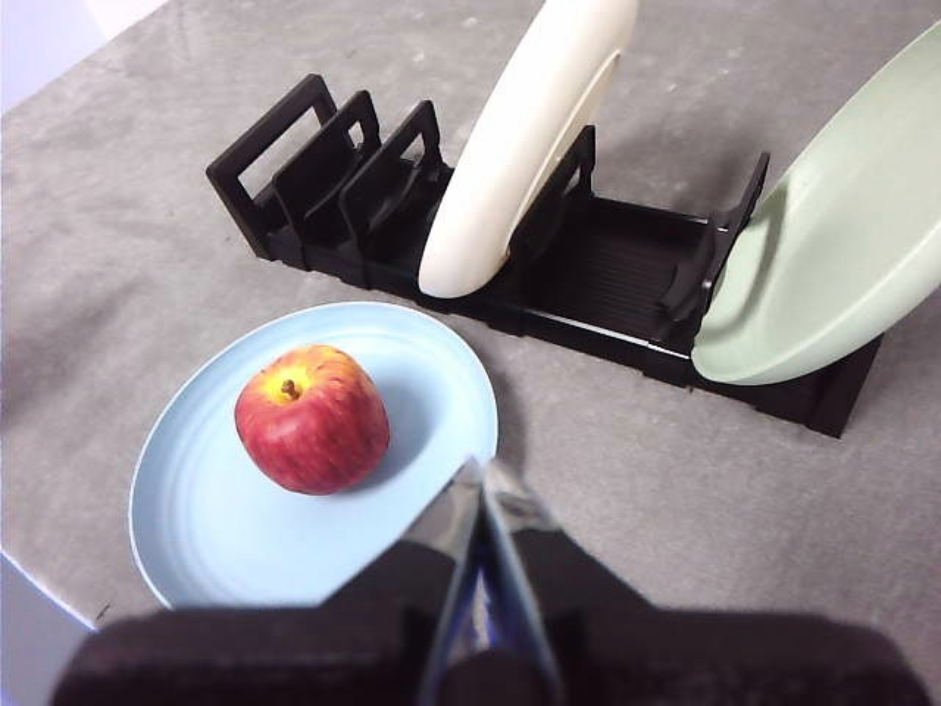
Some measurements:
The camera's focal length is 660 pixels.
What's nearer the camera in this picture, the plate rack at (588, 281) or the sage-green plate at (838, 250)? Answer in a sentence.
Of the two, the plate rack at (588, 281) and the sage-green plate at (838, 250), the one nearest the camera is the sage-green plate.
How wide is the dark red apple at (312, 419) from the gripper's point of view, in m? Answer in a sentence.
The dark red apple at (312, 419) measures 0.067 m across.
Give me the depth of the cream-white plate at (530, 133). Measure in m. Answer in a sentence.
The distance between the lens and the cream-white plate at (530, 133) is 0.268 m.
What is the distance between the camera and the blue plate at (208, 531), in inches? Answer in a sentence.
The depth of the blue plate at (208, 531) is 13.7 in.
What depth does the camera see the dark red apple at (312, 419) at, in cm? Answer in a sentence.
The z-distance from the camera to the dark red apple at (312, 419) is 30.8 cm.
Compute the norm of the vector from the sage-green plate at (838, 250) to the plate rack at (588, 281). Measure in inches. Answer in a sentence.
Taking depth into account, the sage-green plate at (838, 250) and the plate rack at (588, 281) are 5.5 in apart.
